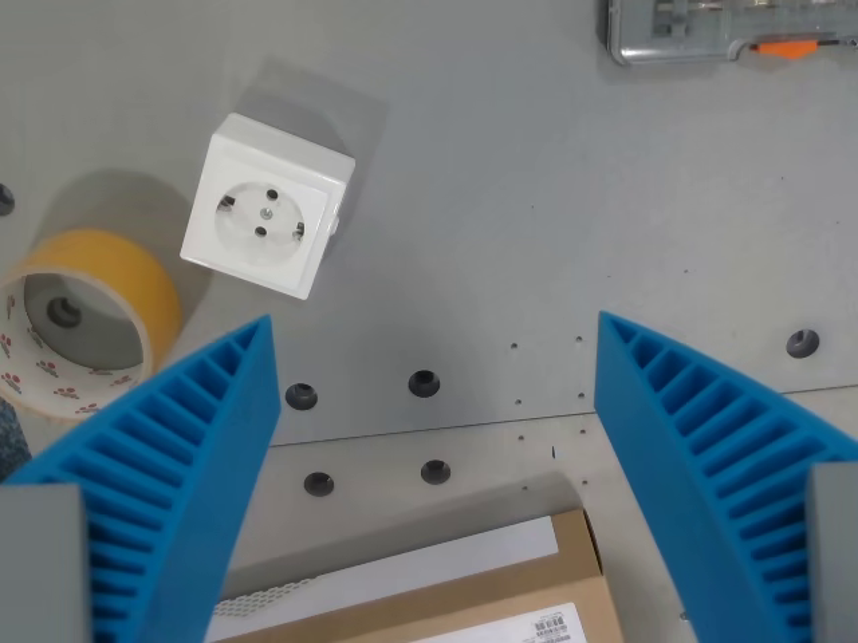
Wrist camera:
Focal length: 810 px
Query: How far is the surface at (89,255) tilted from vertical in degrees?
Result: about 0 degrees
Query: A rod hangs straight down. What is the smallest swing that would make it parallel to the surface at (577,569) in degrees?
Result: about 3 degrees
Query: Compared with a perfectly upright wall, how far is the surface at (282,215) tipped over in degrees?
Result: about 81 degrees
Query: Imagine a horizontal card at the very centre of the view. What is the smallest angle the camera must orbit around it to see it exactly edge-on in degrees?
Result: about 66 degrees
